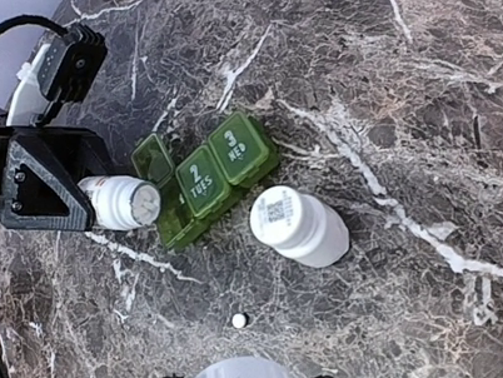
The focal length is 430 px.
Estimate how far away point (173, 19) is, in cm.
36.9
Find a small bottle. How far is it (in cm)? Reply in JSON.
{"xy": [304, 230], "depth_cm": 17.3}
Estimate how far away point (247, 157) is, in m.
0.230
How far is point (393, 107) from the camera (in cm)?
21.3
